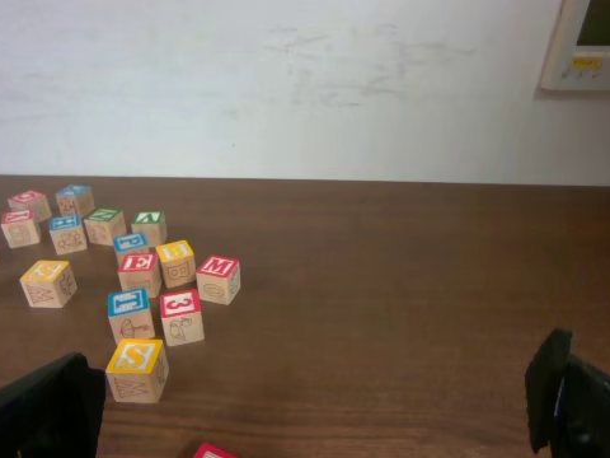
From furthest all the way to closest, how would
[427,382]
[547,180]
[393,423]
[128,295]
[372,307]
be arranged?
[547,180], [372,307], [128,295], [427,382], [393,423]

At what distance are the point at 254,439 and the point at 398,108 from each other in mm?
476

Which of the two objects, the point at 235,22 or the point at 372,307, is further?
the point at 235,22

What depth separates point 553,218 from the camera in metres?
0.55

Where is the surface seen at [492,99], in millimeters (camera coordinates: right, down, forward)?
(264, -182, 586)

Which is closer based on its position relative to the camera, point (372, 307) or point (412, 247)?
point (372, 307)

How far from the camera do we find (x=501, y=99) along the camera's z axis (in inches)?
23.08

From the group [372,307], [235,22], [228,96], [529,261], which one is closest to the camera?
[372,307]

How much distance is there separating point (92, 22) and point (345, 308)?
483 millimetres

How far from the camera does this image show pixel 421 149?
2.036 ft

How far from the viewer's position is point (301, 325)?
356mm

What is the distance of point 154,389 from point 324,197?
36.6cm

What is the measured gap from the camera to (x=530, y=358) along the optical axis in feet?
1.09

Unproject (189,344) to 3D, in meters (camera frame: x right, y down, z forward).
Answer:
(-0.093, 0.093, 0.332)

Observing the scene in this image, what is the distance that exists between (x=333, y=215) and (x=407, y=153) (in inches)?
6.88

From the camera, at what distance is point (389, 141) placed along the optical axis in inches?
24.15

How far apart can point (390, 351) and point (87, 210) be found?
407mm

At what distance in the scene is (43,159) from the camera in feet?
2.01

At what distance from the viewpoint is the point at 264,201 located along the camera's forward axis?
0.57 metres

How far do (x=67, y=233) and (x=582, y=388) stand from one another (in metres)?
0.47

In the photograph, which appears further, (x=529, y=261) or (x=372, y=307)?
(x=529, y=261)

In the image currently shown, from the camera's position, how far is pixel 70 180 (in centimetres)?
61.2

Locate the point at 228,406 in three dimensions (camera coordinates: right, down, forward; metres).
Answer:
(-0.053, 0.123, 0.283)
